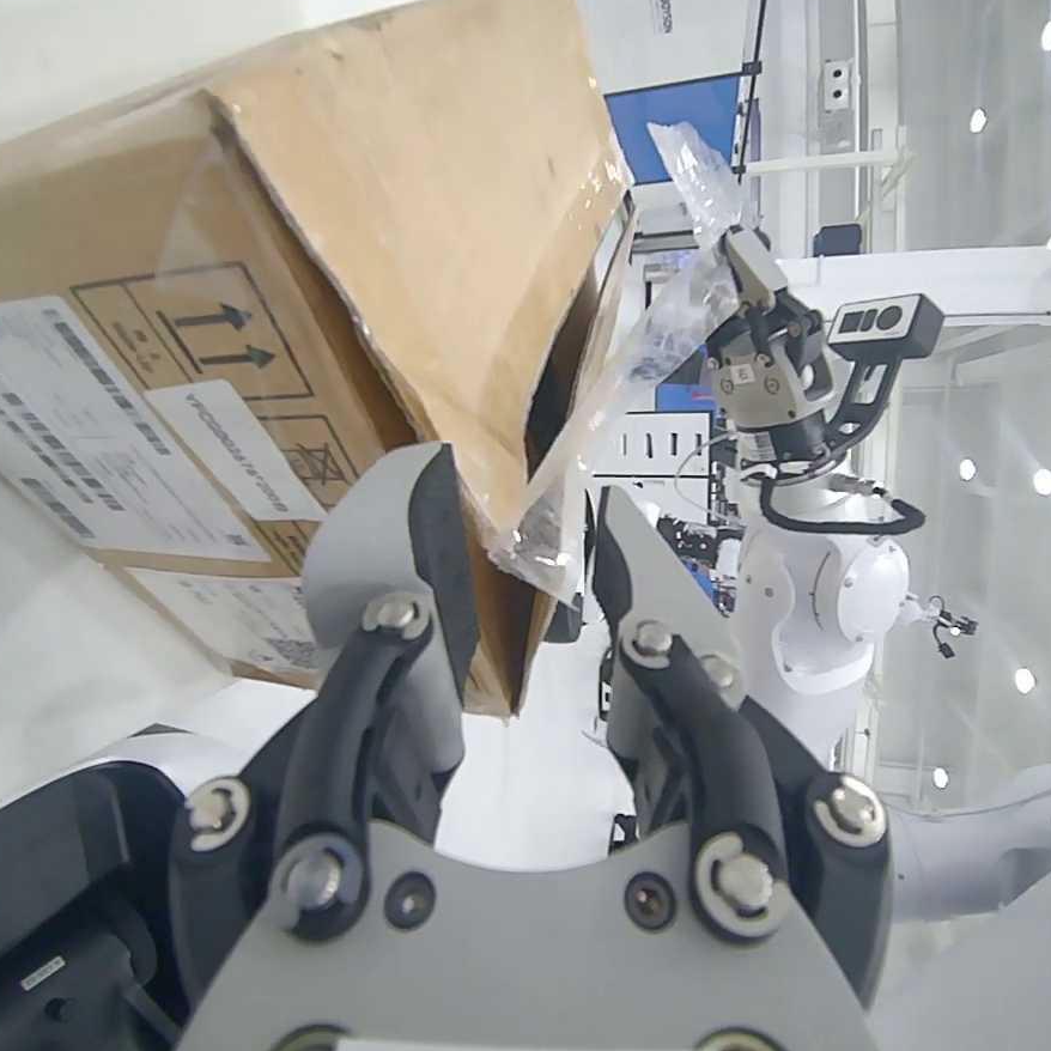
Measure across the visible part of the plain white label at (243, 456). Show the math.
Real size ≈ 4.8 cm
Opposite edges: (183, 385), (296, 519)
Size in the image = √((296 - 183)² + (519 - 385)²) = 175 px
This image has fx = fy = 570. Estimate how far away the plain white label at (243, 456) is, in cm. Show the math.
Distance from the camera = focal length × real size / size in the image = 570 × 4.8 / 175 = 15.6 cm
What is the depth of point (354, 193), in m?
0.119
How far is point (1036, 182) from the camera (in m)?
4.500
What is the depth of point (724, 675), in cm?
8.5
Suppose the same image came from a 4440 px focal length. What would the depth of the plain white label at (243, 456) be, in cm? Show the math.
Distance from the camera = focal length × real size / size in the image = 4440 × 4.8 / 175 = 121.8 cm
